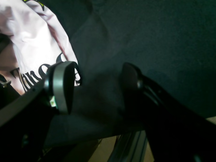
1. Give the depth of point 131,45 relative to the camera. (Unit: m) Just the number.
0.193
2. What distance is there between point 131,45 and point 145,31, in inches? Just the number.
1.1
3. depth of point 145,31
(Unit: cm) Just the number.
18.1
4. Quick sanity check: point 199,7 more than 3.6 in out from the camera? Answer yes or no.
Yes
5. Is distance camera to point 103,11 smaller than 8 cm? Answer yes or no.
No
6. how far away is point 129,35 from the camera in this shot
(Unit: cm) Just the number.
19.0
